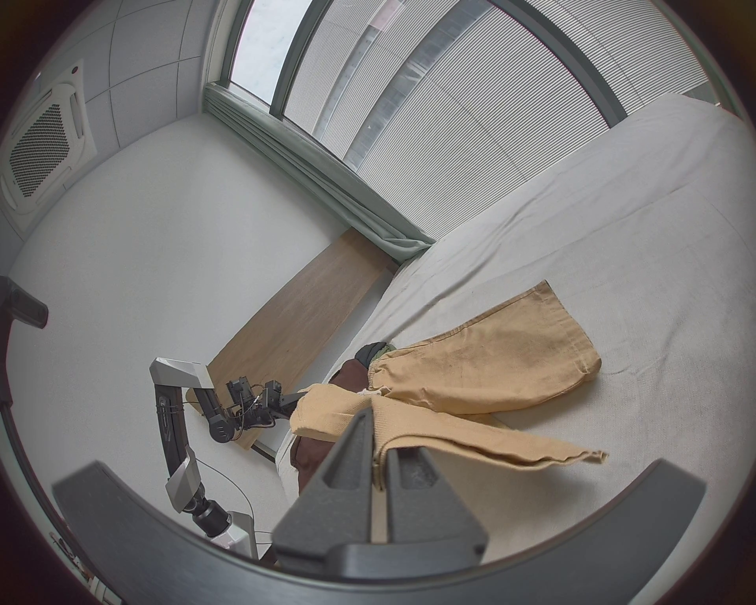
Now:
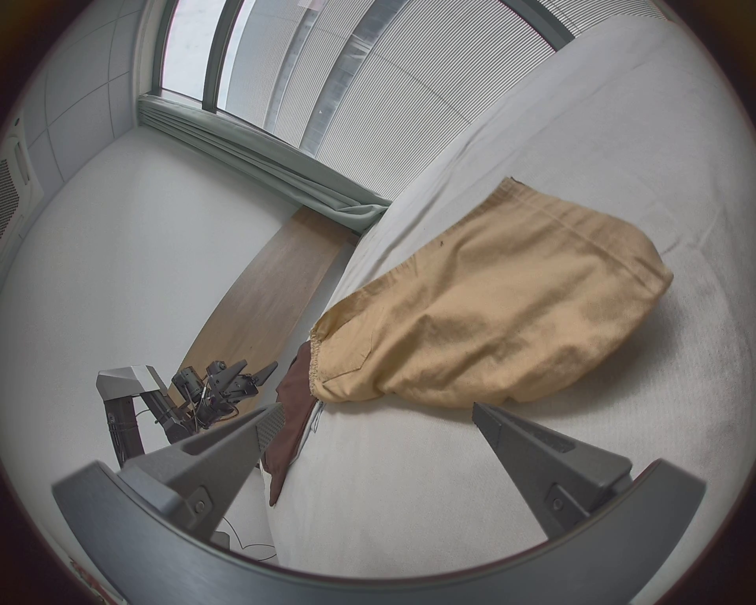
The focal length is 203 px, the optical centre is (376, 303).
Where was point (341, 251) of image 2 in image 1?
[380, 276]
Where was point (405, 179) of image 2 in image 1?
[451, 222]
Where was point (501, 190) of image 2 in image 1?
[538, 289]
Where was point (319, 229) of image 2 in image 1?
[363, 252]
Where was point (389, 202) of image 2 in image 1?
[432, 241]
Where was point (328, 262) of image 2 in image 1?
[368, 285]
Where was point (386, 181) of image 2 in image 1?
[433, 221]
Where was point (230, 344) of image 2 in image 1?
[269, 345]
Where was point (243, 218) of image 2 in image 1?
[296, 229]
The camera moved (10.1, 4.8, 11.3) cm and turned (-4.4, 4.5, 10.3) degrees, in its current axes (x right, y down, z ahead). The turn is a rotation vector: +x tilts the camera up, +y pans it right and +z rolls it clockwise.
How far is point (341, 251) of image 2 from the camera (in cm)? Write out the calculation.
Match in image 1: (380, 276)
Lens distortion: small
Without the rotation = (380, 276) rotated by (4.4, -4.5, -10.3) degrees = (358, 261)
Disparity in x = 358 - 341 = 17 px
Pixels from centre = 358 - 376 = -18 px
Depth = (focal length * move right - pixels from centre * move ahead) / disparity = (203 * 10.1 - (-18) * 11.3) / 17 = (2050.3 - (-203.4)) / 17 = 2253.7 / 17 = 132.6 cm
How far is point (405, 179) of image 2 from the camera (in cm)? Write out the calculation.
Match in image 1: (451, 222)
Lens distortion: too large to triangulate
Depth ≈ 103.9 cm
